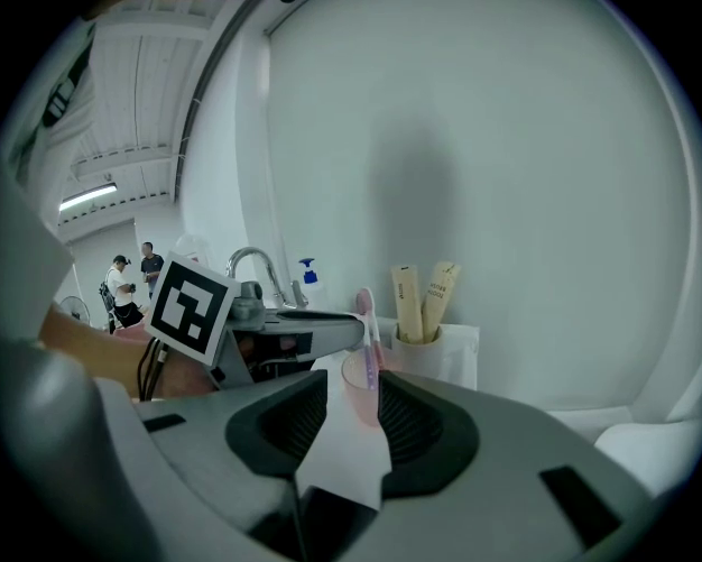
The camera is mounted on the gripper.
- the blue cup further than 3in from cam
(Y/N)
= Not in this picture.
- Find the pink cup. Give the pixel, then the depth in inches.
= x=358, y=390, 6.6in
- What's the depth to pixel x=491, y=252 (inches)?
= 12.6
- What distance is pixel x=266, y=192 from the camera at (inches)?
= 26.8
